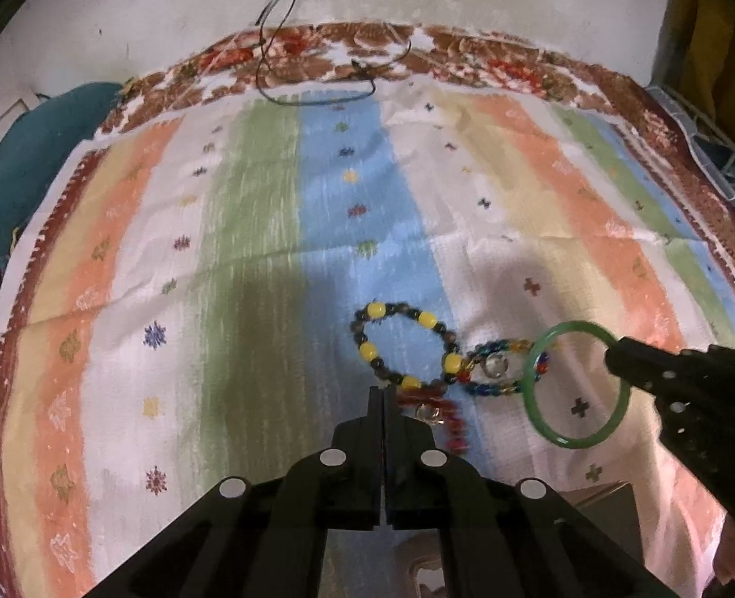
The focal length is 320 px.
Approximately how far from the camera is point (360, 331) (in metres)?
0.239

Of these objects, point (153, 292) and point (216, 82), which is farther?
point (216, 82)

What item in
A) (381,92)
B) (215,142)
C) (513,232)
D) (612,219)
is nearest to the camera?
(513,232)

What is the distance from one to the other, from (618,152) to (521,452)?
649 millimetres

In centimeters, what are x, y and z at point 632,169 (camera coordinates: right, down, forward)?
(52.3, -27.2, 43.2)

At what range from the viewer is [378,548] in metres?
0.154

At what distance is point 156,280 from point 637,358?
37.9 centimetres

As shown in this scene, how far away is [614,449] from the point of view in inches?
7.02

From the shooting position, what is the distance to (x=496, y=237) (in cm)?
28.8

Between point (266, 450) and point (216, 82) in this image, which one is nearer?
point (266, 450)

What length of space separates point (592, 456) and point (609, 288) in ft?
0.579

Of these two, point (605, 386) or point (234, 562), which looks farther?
point (605, 386)

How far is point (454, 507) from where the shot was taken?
2.28 inches

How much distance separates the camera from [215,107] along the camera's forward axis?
0.453 metres

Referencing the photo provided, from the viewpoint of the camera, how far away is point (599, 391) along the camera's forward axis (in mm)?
205

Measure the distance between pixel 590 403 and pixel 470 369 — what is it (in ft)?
0.363

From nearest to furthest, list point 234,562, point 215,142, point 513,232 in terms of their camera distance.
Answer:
point 234,562
point 513,232
point 215,142

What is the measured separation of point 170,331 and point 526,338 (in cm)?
29.3

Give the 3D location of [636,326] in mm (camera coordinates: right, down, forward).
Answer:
(281, 24, 244)

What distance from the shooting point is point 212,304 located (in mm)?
245

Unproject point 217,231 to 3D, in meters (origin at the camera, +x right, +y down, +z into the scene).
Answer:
(-0.152, -0.069, 0.291)

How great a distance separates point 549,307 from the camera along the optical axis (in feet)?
0.816

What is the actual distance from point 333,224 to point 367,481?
0.257 metres
